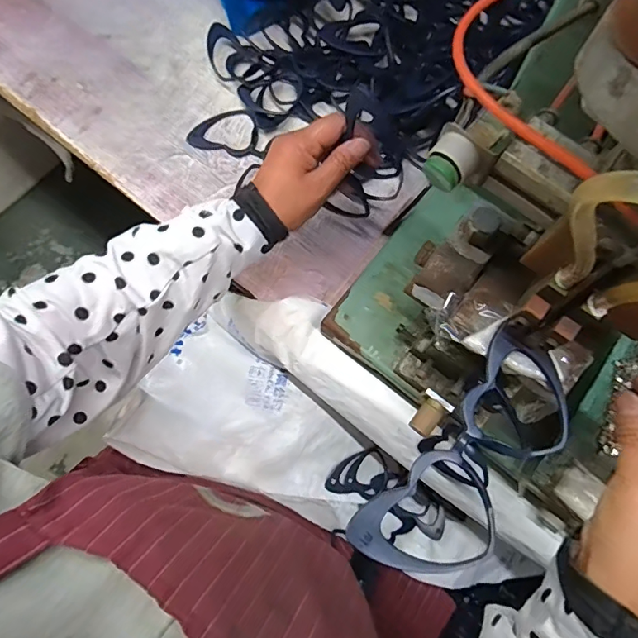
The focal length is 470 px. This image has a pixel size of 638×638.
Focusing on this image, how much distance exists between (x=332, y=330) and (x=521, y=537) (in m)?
0.25

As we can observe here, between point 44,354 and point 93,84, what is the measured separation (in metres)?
0.37

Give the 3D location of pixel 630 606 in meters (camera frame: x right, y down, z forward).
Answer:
(0.149, 0.137, 0.223)

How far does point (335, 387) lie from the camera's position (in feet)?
1.50

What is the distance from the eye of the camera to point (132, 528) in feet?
0.83

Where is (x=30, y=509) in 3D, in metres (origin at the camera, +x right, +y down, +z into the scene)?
(-0.139, 0.092, 0.242)

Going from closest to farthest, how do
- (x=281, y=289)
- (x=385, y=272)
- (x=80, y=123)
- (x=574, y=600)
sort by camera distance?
(x=574, y=600)
(x=385, y=272)
(x=281, y=289)
(x=80, y=123)

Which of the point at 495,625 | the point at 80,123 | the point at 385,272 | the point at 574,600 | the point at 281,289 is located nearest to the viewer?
the point at 574,600

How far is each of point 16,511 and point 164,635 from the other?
0.09m

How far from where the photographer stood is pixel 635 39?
127 millimetres

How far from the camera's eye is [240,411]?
1.705ft

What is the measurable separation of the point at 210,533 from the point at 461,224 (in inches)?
9.27

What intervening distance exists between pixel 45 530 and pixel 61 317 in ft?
0.48

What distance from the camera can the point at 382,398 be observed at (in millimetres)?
450

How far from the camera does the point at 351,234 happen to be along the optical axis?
490 mm

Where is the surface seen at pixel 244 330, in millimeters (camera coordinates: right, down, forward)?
(-77, 11, 500)

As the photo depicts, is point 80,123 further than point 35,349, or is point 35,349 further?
point 80,123

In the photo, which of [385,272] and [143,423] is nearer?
[385,272]

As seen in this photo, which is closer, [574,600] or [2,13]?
[574,600]

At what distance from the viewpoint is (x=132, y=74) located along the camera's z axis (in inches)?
21.21

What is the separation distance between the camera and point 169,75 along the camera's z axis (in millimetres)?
541

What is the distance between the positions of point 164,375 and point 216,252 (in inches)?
9.30

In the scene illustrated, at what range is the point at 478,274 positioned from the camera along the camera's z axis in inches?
11.27
